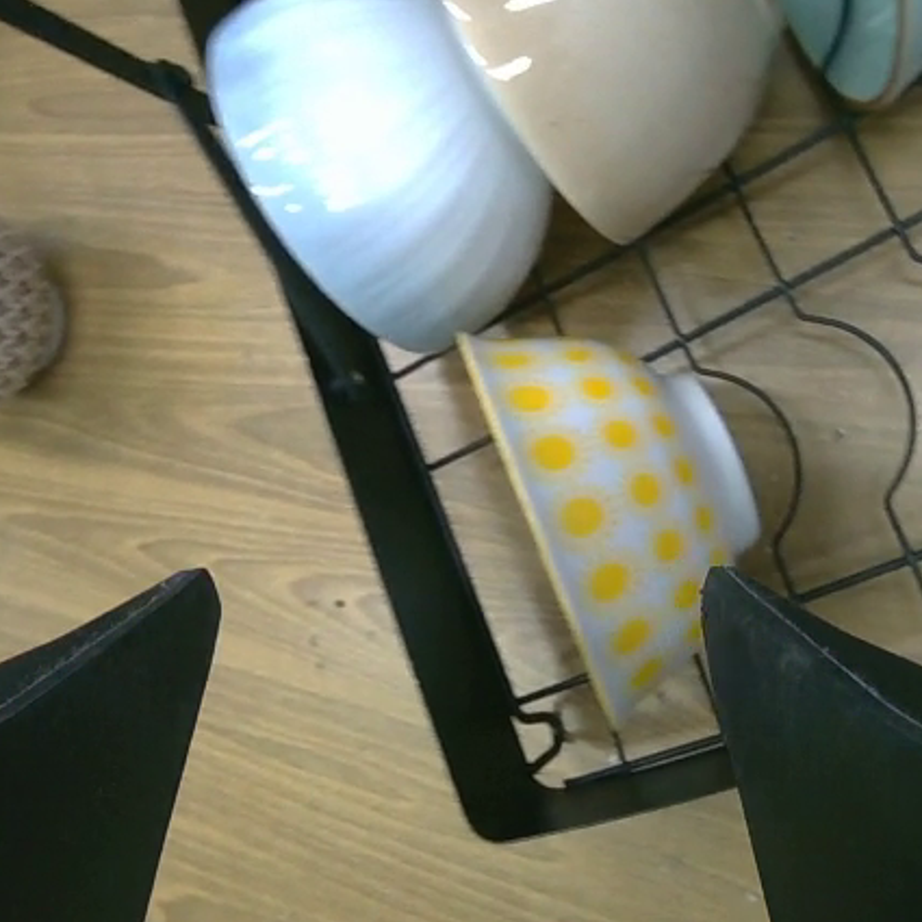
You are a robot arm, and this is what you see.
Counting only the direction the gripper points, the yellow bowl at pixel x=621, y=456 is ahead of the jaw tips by 5 cm.
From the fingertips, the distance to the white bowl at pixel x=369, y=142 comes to 13 cm.
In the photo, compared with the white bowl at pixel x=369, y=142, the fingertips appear lower.
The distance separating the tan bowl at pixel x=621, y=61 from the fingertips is 13 cm.
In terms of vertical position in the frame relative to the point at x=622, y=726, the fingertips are further up.
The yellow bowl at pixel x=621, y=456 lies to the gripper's right.
